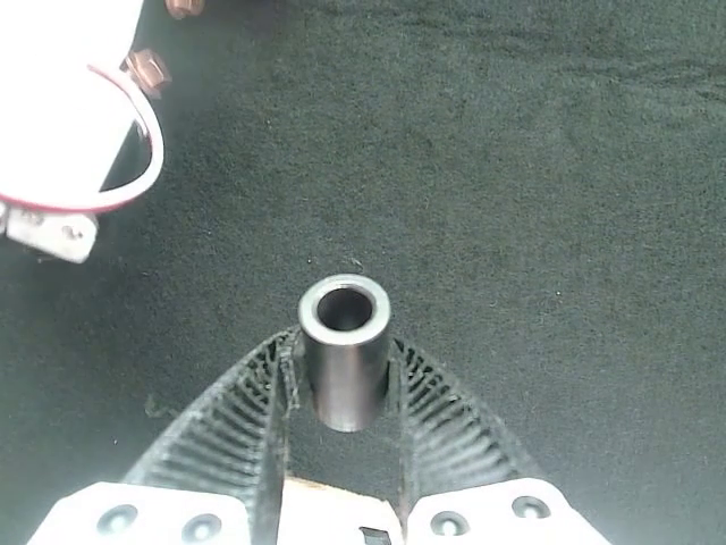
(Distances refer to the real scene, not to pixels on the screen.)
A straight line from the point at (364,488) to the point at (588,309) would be 129 millimetres long.
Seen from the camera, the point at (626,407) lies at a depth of 235 millimetres.
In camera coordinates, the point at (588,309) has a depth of 233 millimetres.
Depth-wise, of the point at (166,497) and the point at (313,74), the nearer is the point at (166,497).
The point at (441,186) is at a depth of 227 millimetres.
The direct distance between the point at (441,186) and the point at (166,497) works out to 177 millimetres.
